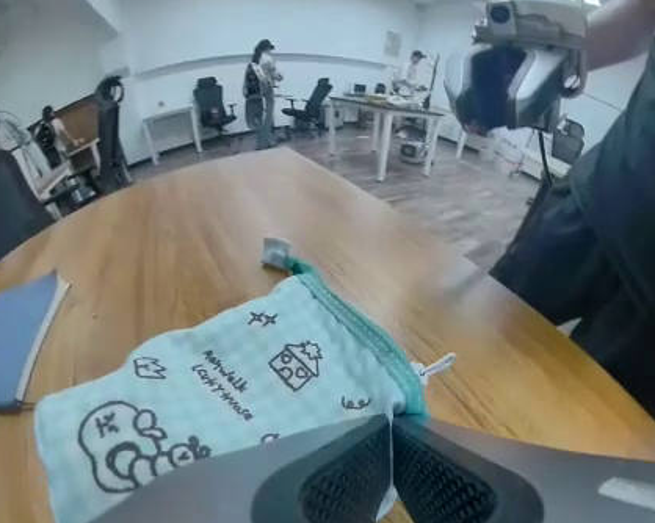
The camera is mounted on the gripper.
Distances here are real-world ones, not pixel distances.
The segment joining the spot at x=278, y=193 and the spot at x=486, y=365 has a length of 34.7cm.
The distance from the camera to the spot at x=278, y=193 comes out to 36.4cm.
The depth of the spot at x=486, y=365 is 13.5cm.
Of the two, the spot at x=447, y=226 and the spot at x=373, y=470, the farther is the spot at x=447, y=226.
